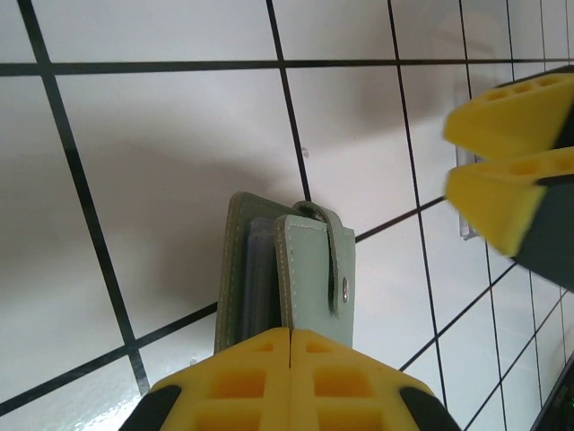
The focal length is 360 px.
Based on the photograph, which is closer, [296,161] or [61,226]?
[61,226]

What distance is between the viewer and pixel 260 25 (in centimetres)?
16.5

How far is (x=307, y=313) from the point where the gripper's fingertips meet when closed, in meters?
0.016

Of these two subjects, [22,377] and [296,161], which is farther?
[296,161]

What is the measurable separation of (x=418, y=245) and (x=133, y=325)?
19.3cm

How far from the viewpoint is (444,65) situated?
0.885 ft

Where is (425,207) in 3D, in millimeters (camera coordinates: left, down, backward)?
(-101, -7, -256)

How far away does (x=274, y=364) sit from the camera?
0.071m

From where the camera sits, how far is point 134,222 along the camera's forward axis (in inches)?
5.19

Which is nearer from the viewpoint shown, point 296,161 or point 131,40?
point 131,40

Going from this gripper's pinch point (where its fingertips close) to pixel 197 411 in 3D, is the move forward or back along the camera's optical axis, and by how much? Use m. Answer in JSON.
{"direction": "back", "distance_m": 0.036}

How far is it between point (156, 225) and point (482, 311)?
301 millimetres

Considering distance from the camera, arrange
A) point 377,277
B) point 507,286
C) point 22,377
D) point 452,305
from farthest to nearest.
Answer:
point 507,286
point 452,305
point 377,277
point 22,377

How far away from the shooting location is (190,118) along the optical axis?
0.144 meters

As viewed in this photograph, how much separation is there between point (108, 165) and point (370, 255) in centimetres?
15.3

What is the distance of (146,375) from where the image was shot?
135 millimetres

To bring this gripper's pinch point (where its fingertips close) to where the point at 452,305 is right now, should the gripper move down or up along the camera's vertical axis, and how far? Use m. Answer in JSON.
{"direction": "down", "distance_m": 0.036}

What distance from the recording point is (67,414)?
119 millimetres

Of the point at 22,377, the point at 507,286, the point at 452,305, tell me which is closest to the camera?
the point at 22,377

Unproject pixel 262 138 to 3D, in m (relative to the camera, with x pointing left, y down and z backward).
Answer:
(0.011, -0.037, -0.166)

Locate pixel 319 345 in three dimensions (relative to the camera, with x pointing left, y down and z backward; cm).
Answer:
(-0.8, 2.9, -8.1)

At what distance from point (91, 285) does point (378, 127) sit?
178 millimetres

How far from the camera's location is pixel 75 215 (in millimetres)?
120

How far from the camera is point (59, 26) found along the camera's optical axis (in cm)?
11.6

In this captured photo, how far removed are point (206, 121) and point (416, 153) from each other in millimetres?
159

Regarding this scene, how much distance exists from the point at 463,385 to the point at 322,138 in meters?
0.247

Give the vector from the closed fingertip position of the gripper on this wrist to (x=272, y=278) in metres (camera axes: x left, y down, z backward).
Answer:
(0.005, -0.015, -0.016)
